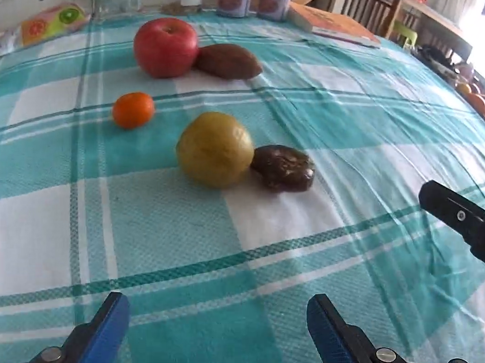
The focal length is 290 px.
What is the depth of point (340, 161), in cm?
22.3
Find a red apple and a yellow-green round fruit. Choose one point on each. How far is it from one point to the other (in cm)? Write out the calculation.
Red apple: at (167, 44), depth ≈ 22.9 cm
Yellow-green round fruit: at (215, 146), depth ≈ 16.0 cm
Gap across the image ≈ 13.2 cm
Depth gap = 22.9 − 16.0 = 6.9 cm
Total distance = √(gap across the image² + depth gap²) = √(13.2² + 6.9²) = 14.9 cm
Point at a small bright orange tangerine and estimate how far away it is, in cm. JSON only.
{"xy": [133, 109], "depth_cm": 20.1}
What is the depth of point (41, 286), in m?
0.137
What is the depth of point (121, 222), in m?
0.168
